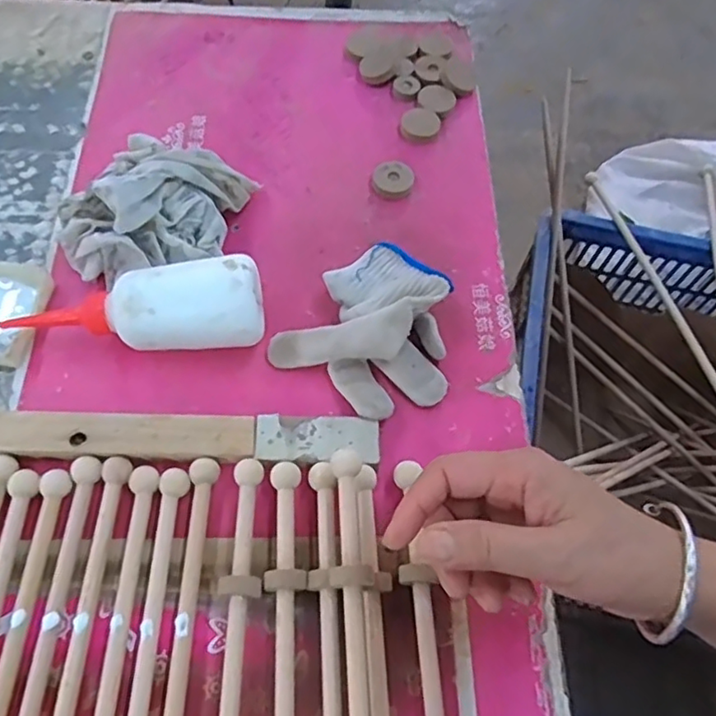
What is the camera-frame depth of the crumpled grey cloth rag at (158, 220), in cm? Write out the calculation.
Opposite edges: (58, 208), (243, 208)
True size across the line of sight ≈ 13.9 cm
Size in the image = 243 − 58 = 185 px
Focal length ≈ 620 px
Distance from the camera = focal length × true size / size in the image = 620 × 13.9 / 185 = 46.6 cm
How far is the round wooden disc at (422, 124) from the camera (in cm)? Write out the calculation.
Opposite edges: (399, 124), (441, 124)
True size across the line of sight ≈ 3.8 cm
Size in the image = 441 − 399 = 42 px
Distance from the camera = focal length × true size / size in the image = 620 × 3.8 / 42 = 56.1 cm
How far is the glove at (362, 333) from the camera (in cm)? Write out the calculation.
Opposite edges: (297, 329), (431, 407)
True size across the line of sight ≈ 11.1 cm
Size in the image = √((431 − 297)² + (407 − 329)²) = 155 px
Distance from the camera = focal length × true size / size in the image = 620 × 11.1 / 155 = 44.4 cm
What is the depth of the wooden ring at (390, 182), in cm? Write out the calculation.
Opposite edges: (370, 180), (415, 179)
True size across the line of sight ≈ 3.8 cm
Size in the image = √((415 − 370)² + (180 − 179)²) = 45 px
Distance from the camera = focal length × true size / size in the image = 620 × 3.8 / 45 = 52.4 cm
